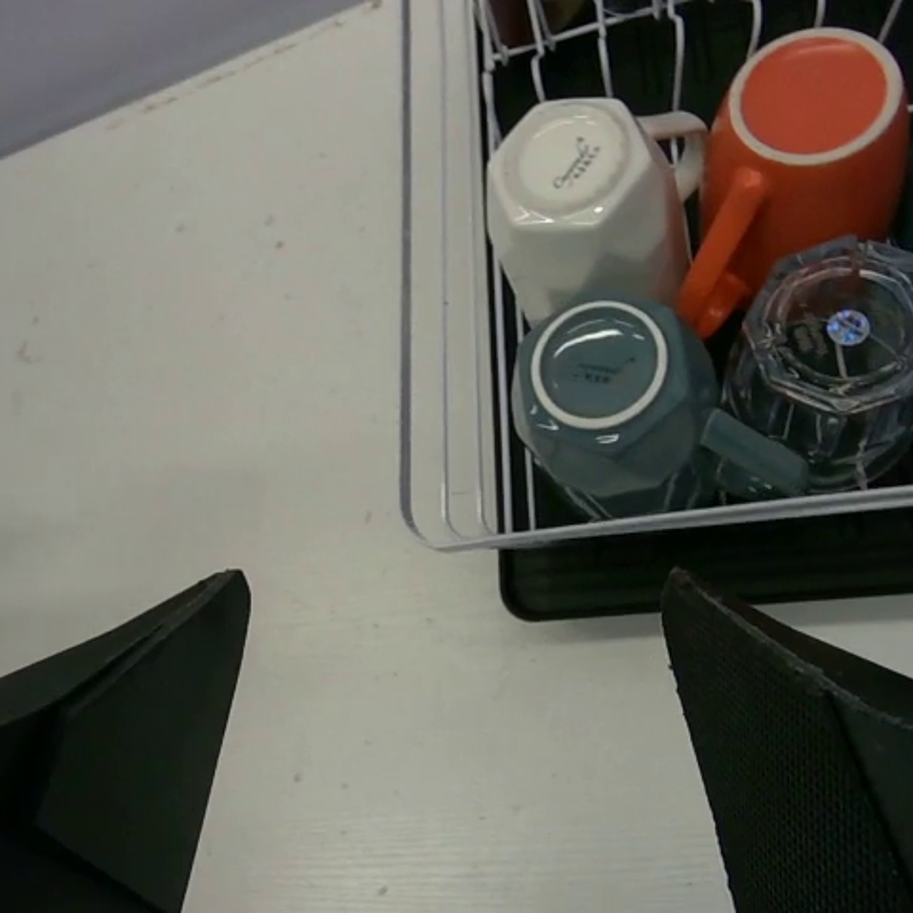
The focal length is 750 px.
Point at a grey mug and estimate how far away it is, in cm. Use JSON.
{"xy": [617, 390], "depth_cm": 25.4}
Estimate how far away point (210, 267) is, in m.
0.58
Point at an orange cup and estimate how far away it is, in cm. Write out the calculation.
Location: (811, 132)
Endpoints: (706, 170), (897, 205)
Size in the image = √((897 - 706)² + (205 - 170)²) = 194 px
Physical size ≈ 7.3 cm
Distance = focal length × physical size / size in the image = 750 × 7.3 / 194 = 28.2 cm
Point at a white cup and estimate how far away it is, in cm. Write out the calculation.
Location: (586, 219)
Endpoints: (487, 212), (681, 212)
Size in the image = 681 - 487 = 194 px
Physical size ≈ 7.7 cm
Distance = focal length × physical size / size in the image = 750 × 7.7 / 194 = 29.8 cm
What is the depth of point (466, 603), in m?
0.43
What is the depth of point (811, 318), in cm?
26.3
